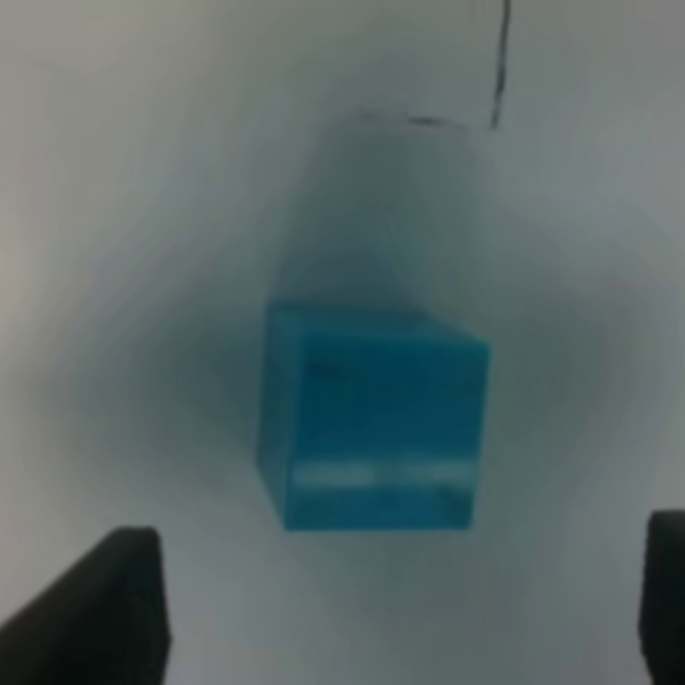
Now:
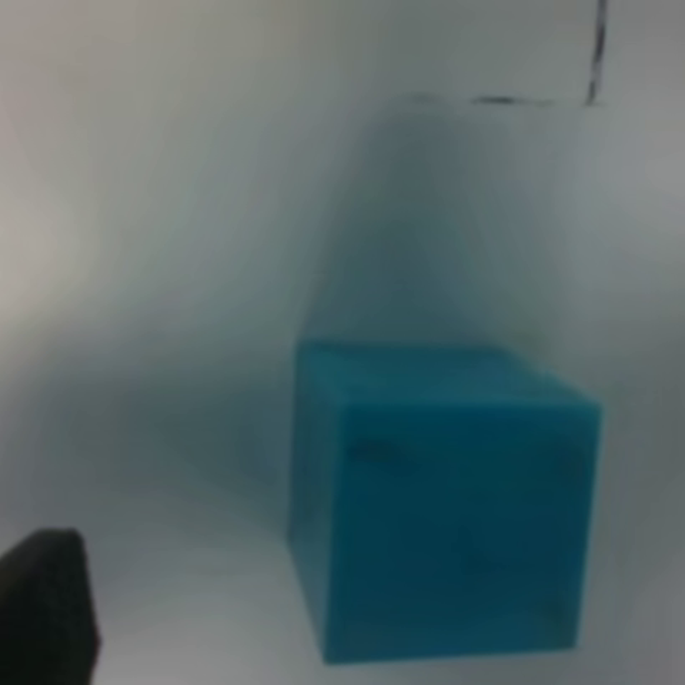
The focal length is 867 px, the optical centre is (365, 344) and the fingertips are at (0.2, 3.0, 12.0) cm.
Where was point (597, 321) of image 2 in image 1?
[500, 294]
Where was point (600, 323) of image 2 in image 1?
[502, 295]
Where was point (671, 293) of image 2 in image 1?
[558, 276]
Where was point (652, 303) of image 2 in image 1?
[543, 283]
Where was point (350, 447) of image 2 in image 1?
[308, 365]
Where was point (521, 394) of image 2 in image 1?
[435, 335]
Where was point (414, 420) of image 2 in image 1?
[357, 349]
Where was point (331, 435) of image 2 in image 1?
[297, 361]
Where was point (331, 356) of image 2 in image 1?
[295, 310]
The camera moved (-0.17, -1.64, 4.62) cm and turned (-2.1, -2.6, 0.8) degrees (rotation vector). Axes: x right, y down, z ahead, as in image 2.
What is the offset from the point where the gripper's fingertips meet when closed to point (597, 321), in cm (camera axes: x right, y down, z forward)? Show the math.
Match in image 1: (500, 294)
Lens distortion: small
With the camera's turn undone = (500, 294) rotated by (2.1, 2.6, -0.8) degrees = (540, 259)
Shift in y = 259 - 321 = -62 px
Pixels from centre = 259 - 344 = -85 px
Depth = (focal length * move down - pixels from centre * move ahead) / shift = (867 * (-1.64) - (-85) * 4.62) / (-62) = (-1421.88 - (-392.7)) / (-62) = -1029.18 / (-62) = 16.6 cm
Right of the camera = (x - centre x) * depth / focal length = (597 - 365) * 16.6 / 867 = 4.4 cm
Down from the camera = (y - centre y) * depth / focal length = (321 - 344) * 16.6 / 867 = -0.4 cm
From the fingertips = (right, down, depth) - fingertips = (4.4, -0.4, 16.6) - (0.2, 3.0, 12.0) = (4.2, -3.4, 4.6) cm
Between the fingers? no
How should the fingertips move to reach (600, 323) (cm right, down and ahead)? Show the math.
Match in image 1: (502, 295)
Lens distortion: small
With the camera's turn undone = (502, 295) rotated by (2.1, 2.6, -0.8) degrees = (542, 260)
Shift in y = 260 - 323 = -63 px
Pixels from centre = 260 - 344 = -84 px
Depth = (focal length * move down - pixels from centre * move ahead) / shift = (867 * (-1.64) - (-84) * 4.62) / (-63) = (-1421.88 - (-388.08)) / (-63) = -1033.8 / (-63) = 16.4 cm
Right of the camera = (x - centre x) * depth / focal length = (600 - 365) * 16.4 / 867 = 4.4 cm
Down from the camera = (y - centre y) * depth / focal length = (323 - 344) * 16.4 / 867 = -0.4 cm
From the fingertips = (right, down, depth) - fingertips = (4.4, -0.4, 16.4) - (0.2, 3.0, 12.0) = (4.2, -3.4, 4.4) cm
Between the fingers? no
